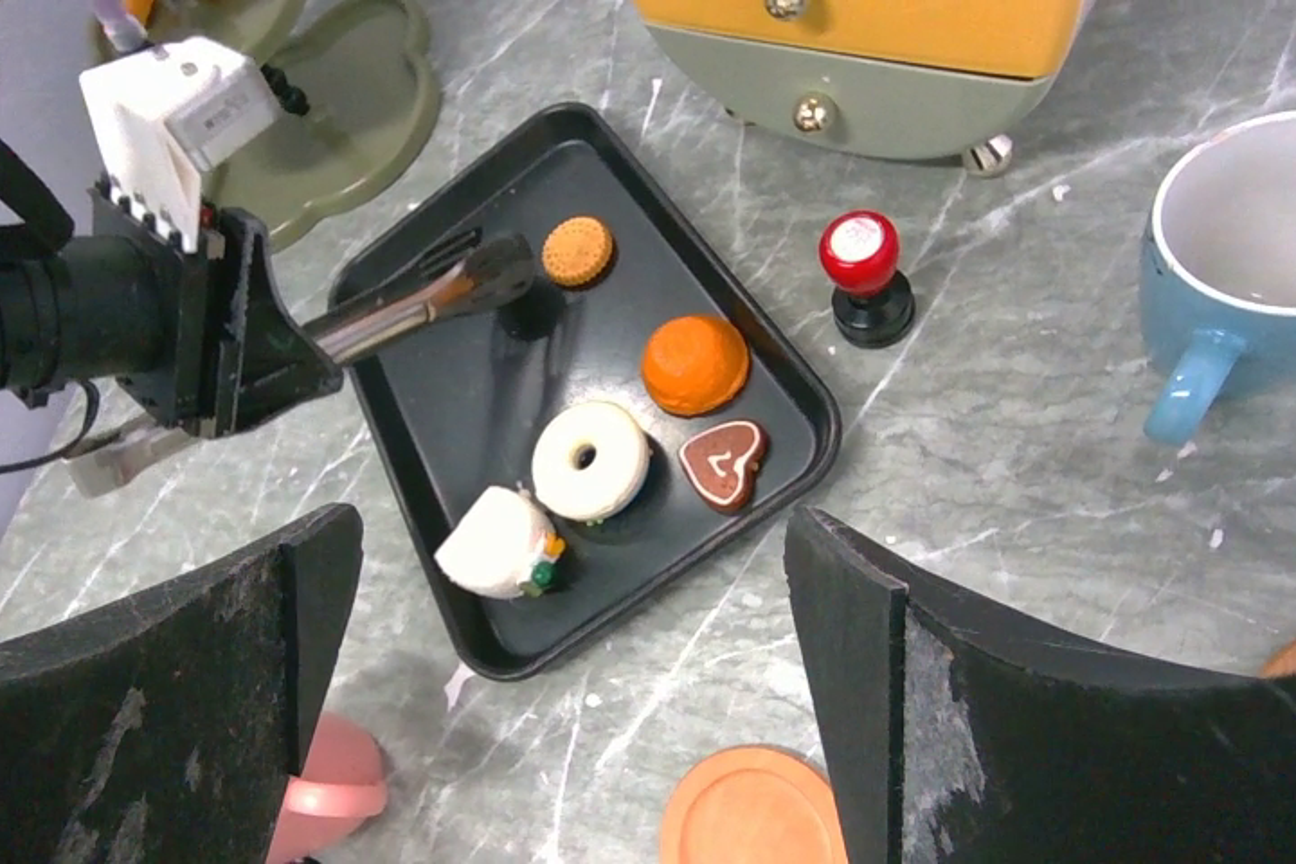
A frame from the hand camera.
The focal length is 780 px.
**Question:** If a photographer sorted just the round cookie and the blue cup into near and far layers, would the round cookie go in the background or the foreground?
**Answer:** the background

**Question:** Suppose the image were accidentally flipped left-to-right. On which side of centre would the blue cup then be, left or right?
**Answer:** left

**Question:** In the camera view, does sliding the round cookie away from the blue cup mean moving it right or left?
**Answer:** left

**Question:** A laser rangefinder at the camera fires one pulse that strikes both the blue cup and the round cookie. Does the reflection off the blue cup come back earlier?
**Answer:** yes

